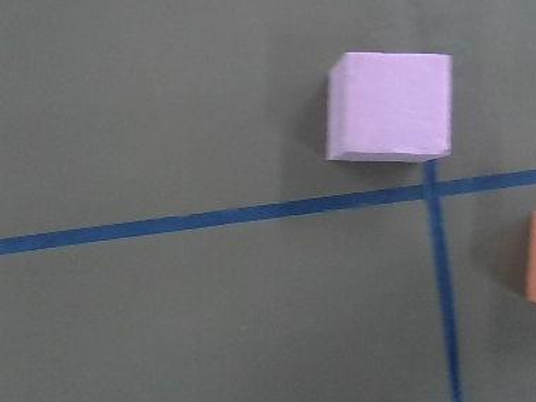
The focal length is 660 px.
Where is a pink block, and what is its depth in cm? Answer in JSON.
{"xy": [389, 99], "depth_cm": 35.1}
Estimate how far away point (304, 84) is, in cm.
42.0
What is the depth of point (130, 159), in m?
0.404
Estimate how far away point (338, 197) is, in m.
0.415
